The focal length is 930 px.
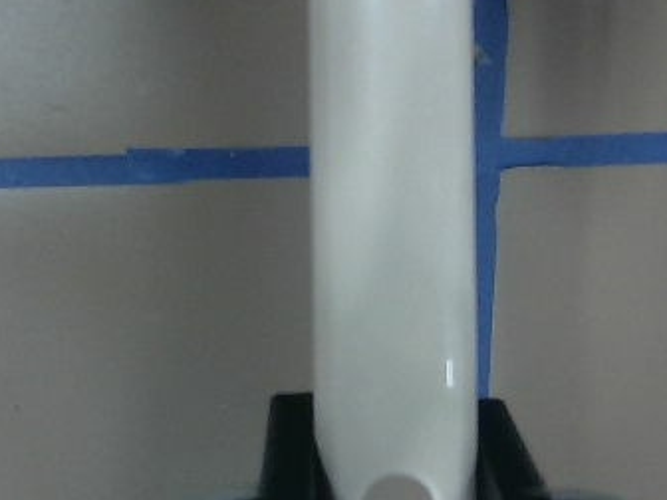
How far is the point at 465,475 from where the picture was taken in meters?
0.136

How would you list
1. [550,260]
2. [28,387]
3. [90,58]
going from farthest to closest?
[28,387], [550,260], [90,58]

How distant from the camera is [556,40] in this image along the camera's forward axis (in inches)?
9.73

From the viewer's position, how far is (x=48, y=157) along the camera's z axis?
266 mm

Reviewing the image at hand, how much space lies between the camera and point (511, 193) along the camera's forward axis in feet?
0.886

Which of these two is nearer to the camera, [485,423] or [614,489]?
[485,423]

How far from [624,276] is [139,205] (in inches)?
5.81

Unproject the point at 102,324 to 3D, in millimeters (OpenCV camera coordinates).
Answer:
(-73, 24, 295)

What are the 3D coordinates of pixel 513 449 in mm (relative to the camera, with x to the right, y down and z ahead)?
(26, 29, 135)

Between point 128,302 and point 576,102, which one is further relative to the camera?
point 128,302

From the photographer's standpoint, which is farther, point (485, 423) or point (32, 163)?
point (32, 163)

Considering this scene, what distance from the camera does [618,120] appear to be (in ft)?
0.848

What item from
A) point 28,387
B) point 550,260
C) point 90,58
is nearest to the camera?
point 90,58

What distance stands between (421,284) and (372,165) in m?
0.018

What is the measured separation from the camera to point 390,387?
0.434 ft

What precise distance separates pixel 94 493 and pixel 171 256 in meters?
0.104

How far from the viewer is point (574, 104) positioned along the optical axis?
25.6cm

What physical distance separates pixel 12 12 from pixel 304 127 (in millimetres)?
84

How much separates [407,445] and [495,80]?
145 millimetres

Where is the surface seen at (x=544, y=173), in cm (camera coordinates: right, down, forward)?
(6.1, -2.2, 26.7)

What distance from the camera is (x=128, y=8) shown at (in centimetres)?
24.4

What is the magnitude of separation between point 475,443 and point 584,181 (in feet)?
0.483

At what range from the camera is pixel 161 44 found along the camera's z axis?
0.816 ft
